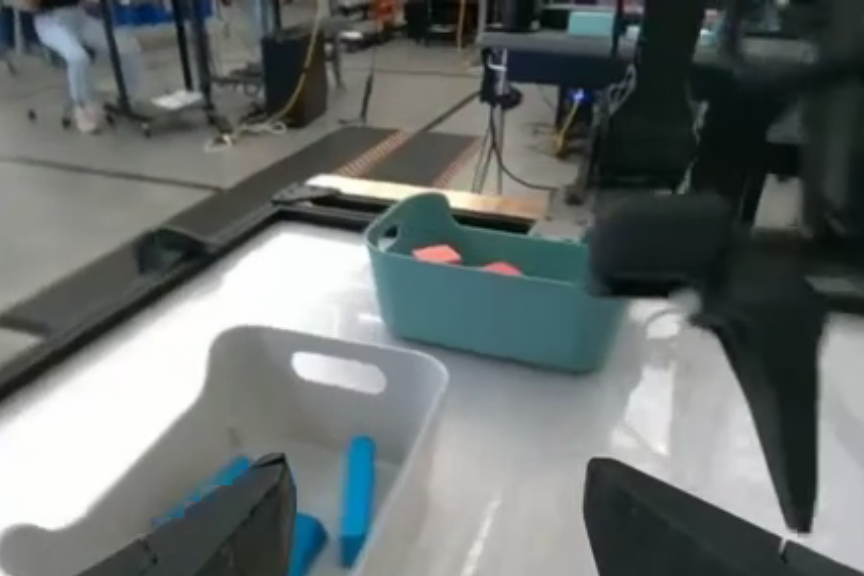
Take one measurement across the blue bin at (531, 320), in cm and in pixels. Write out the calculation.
True span ≈ 19.2 cm
Edges: (369, 247), (614, 334)
Apparent span = √((614 - 369)² + (334 - 247)²) = 260 px
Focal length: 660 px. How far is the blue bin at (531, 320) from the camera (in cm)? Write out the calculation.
Distance from the camera = focal length × true span / apparent span = 660 × 19.2 / 260 = 48.7 cm
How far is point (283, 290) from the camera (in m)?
0.631
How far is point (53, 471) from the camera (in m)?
0.414
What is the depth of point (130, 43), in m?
4.616
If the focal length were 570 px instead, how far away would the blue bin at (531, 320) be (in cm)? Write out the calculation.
Distance from the camera = focal length × true span / apparent span = 570 × 19.2 / 260 = 42.1 cm
